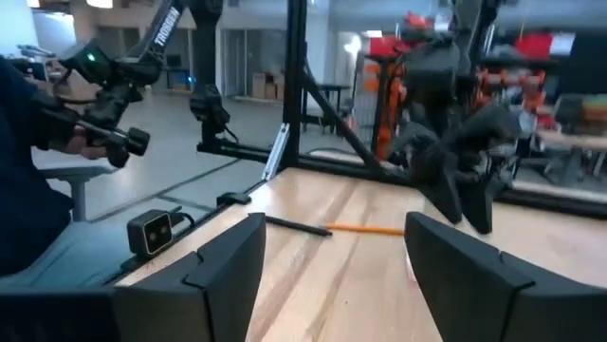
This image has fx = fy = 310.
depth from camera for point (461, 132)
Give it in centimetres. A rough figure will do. 36 cm
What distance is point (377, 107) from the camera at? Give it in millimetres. 2520 mm
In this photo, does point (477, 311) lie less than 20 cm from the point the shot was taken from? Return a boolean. True
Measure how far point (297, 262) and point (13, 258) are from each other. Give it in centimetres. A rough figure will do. 61 cm
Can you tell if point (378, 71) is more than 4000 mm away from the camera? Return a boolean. False
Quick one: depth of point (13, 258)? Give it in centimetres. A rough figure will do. 60 cm
